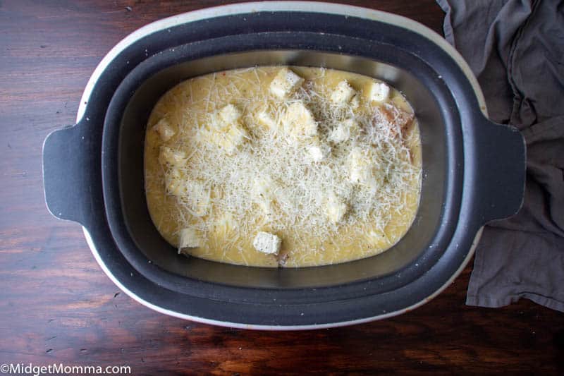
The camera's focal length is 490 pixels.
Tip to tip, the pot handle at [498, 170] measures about 8.3 centimetres.
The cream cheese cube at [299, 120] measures 3.2 centimetres across.
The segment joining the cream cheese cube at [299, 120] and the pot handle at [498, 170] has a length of 19.2 centimetres.
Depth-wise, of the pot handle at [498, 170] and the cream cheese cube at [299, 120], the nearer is the pot handle.
